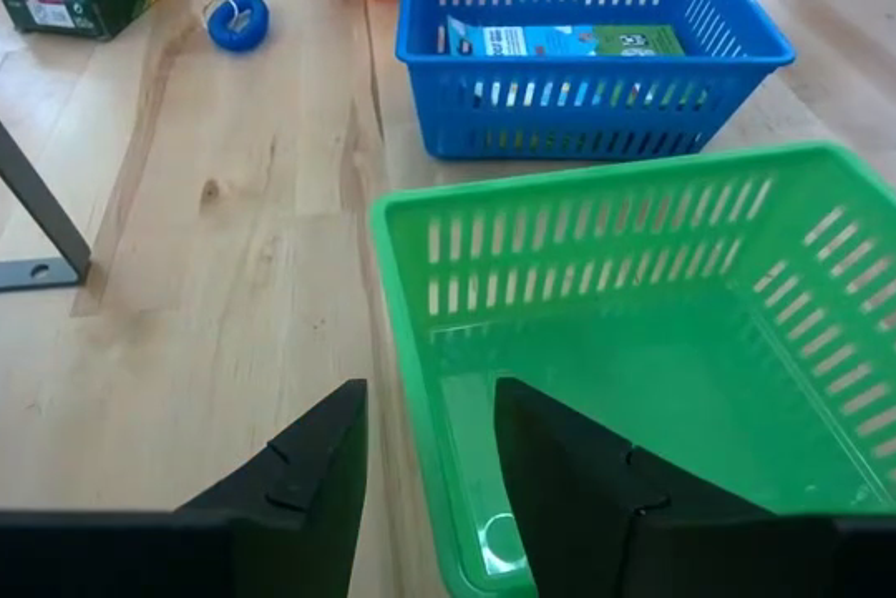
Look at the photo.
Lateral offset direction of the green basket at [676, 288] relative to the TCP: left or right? right
